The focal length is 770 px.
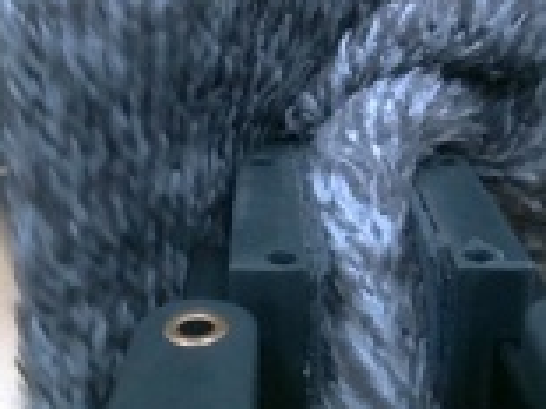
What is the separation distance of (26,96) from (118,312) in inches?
0.99

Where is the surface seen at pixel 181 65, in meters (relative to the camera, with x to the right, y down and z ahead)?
(-0.010, -0.015, 0.081)

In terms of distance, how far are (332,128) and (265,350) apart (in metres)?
0.03

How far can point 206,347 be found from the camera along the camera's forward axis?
0.07 m

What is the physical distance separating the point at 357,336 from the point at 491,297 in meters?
0.01

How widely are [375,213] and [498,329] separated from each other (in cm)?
1.8

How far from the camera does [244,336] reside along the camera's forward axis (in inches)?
2.68

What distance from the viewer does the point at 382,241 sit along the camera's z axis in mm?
83

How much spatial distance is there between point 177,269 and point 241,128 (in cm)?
1.7

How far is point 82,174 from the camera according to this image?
0.264ft

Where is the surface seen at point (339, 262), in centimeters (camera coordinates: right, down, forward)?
(0.7, 0.6, 8.2)

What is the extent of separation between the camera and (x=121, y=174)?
0.08m

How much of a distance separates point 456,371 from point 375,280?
0.48 inches

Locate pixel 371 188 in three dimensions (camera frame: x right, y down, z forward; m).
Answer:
(0.011, -0.002, 0.084)

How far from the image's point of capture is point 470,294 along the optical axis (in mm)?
73

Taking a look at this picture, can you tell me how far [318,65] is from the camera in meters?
0.09

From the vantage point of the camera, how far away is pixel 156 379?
0.209 ft

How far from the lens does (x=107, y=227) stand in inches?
3.25
